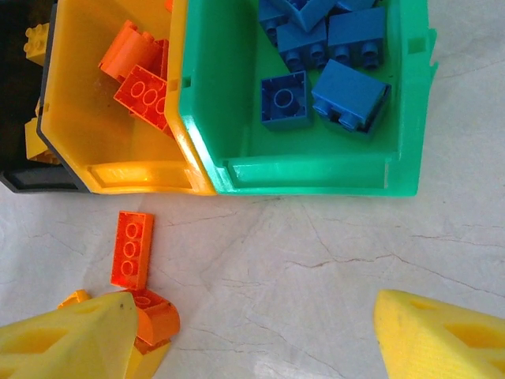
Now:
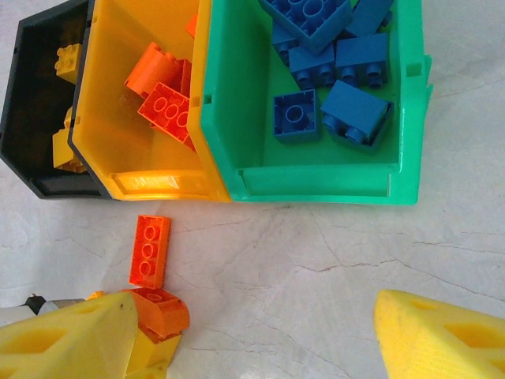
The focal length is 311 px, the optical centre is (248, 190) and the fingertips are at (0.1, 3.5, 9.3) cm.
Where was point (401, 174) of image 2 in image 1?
[400, 163]
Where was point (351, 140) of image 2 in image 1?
[345, 126]
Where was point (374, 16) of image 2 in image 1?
out of view
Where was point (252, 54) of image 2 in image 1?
[236, 32]
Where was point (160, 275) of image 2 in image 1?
[143, 274]
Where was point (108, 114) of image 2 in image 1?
[81, 101]
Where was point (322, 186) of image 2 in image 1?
[314, 177]
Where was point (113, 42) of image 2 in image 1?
[84, 19]
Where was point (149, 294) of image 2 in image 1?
[136, 297]
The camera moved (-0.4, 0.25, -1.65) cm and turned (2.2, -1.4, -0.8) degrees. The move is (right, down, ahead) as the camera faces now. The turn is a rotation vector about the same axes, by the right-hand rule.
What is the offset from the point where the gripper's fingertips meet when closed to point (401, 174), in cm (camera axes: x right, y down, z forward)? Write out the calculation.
In image 1: (400, 163)
Lens distortion: small
With the camera's turn undone = (400, 163) rotated by (-2.2, 1.4, 0.8) degrees = (409, 177)
Parallax in x = 409 - 401 = 8 px, too small to triangulate
Depth by eye ≈ 16.5 cm
Right of the camera = (x - centre x) · depth / focal length = (401 - 248) · 16.5 / 311 = 8.1 cm
Down from the camera = (y - centre y) · depth / focal length = (174 - 190) · 16.5 / 311 = -0.8 cm
Offset = (right, down, depth) - fingertips = (8.1, -0.8, 16.5) - (0.1, 3.5, 9.3) = (8.0, -4.3, 7.2) cm
Would the fingertips close on that exact spot? no
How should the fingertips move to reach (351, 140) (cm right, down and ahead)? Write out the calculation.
In image 1: (345, 126)
Lens distortion: small
With the camera's turn undone = (345, 126) rotated by (-2.2, 1.4, 0.8) degrees = (353, 139)
Parallax in x = 353 - 351 = 2 px, too small to triangulate
Depth by eye ≈ 18.8 cm
Right of the camera = (x - centre x) · depth / focal length = (351 - 248) · 18.8 / 311 = 6.2 cm
Down from the camera = (y - centre y) · depth / focal length = (140 - 190) · 18.8 / 311 = -3.0 cm
Offset = (right, down, depth) - fingertips = (6.2, -3.0, 18.8) - (0.1, 3.5, 9.3) = (6.1, -6.5, 9.5) cm
Would the fingertips close on that exact spot? no
